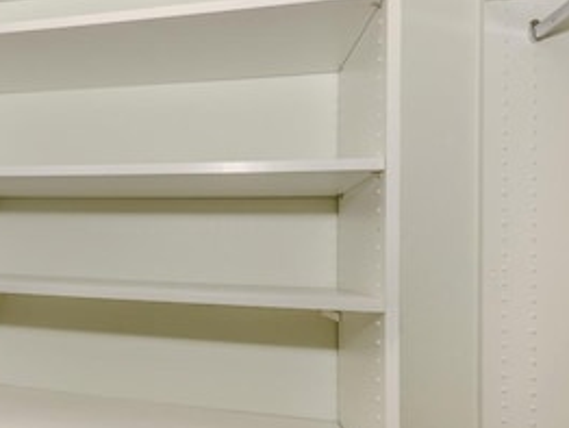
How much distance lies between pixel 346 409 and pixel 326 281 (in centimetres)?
29

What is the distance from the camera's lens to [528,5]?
1360 millimetres

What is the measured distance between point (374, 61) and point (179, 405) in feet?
2.81

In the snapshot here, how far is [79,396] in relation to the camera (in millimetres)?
1154

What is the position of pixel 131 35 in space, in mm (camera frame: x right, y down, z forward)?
(-313, -350, 990)

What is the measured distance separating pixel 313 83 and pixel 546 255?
620 millimetres

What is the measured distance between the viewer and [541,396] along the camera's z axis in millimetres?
1280

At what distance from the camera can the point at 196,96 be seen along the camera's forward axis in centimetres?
128

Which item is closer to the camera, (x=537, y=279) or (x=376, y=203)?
(x=376, y=203)

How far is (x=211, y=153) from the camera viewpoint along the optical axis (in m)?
1.27

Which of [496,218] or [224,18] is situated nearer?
[224,18]

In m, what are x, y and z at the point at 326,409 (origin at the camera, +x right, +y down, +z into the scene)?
(0.08, 0.47, 1.23)

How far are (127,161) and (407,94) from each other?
0.67m

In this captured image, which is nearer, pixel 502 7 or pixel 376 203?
pixel 376 203

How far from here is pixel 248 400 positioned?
47.8 inches

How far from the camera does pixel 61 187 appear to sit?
3.56 feet

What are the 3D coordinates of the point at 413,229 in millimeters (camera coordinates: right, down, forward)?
(257, 47, 1313)

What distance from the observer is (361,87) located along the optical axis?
1.12 metres

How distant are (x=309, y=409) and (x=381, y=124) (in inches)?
26.2

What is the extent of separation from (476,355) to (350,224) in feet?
1.40

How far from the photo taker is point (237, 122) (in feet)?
4.21
